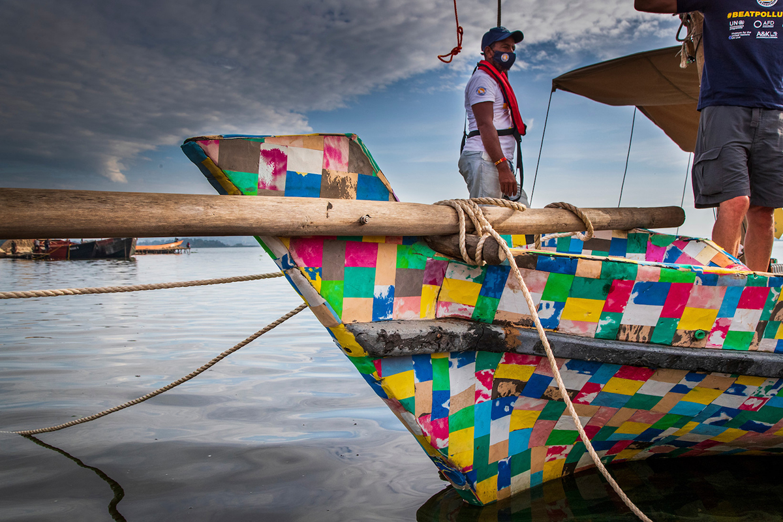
Query: what is the distance from camera to the rope seen at [541, 148] minus the distance to the surface at [489, 253]
Result: 3.22 m.
Query: Now find how far the surface at [205, 158] is from the rope seen at [541, 148].
Result: Best guess: 3.88 m.
Query: Work out which of the surface at [349, 221] and the surface at [765, 425] is closer to the camera.
Result: The surface at [349, 221], I think.
Query: What depth would a depth sensor at the camera report for the surface at [205, 158]?
Result: It's 1.21 m away.
Query: Can you estimate how far the surface at [765, 425] is from the surface at [349, 221]?
Result: Close to 1.51 m.
